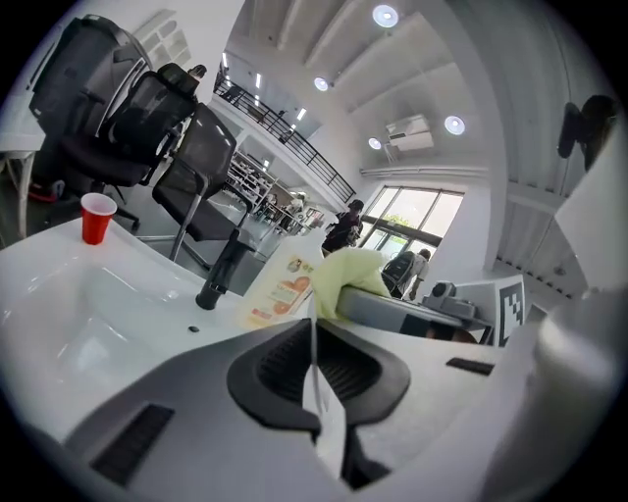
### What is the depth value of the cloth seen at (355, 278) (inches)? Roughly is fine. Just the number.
5

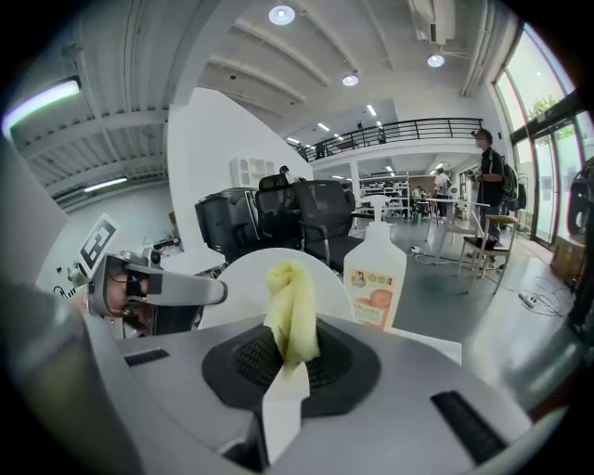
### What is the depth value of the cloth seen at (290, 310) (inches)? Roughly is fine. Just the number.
3

